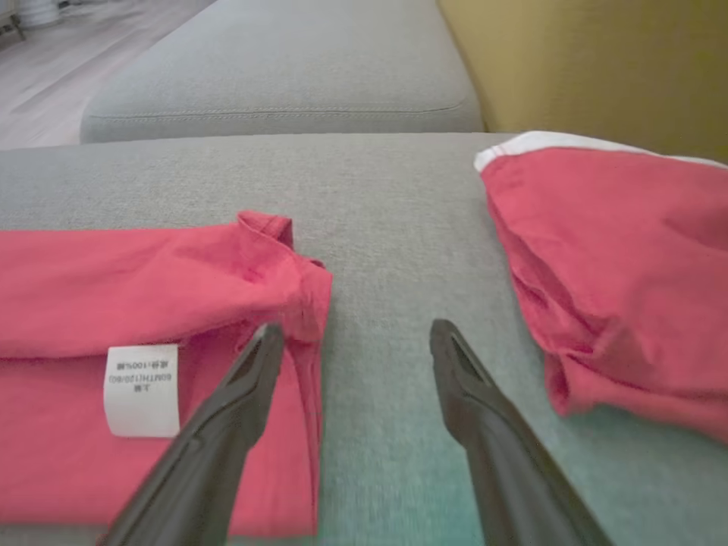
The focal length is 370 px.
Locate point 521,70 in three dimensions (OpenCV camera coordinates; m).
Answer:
(0.189, -0.243, 0.470)

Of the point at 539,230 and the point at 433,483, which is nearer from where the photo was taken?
the point at 433,483

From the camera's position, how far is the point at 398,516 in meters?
0.12

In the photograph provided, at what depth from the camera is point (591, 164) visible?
195 mm

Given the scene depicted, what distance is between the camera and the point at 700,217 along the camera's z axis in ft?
0.52

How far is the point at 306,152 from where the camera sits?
0.976ft

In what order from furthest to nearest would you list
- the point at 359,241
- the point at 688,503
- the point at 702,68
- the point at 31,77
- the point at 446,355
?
the point at 31,77
the point at 702,68
the point at 359,241
the point at 688,503
the point at 446,355

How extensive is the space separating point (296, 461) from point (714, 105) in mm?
549

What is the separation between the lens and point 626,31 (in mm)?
371

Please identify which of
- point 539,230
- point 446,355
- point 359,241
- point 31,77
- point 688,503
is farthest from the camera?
point 31,77

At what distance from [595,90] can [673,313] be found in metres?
0.37

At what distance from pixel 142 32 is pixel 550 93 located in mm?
2519

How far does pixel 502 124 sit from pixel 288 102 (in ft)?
0.93

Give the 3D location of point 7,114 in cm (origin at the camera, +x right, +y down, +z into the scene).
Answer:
(-136.4, -61.3, 138.0)

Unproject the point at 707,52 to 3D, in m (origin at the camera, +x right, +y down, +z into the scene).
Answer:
(0.336, -0.216, 0.374)

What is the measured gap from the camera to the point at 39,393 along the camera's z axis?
136mm

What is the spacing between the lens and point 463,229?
0.22 meters

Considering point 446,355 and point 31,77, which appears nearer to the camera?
point 446,355

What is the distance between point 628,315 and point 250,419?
0.13 m

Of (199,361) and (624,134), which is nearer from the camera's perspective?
(199,361)

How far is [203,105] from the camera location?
0.47 metres

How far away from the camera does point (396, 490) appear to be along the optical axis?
0.12 metres

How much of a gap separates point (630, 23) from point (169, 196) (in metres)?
0.44
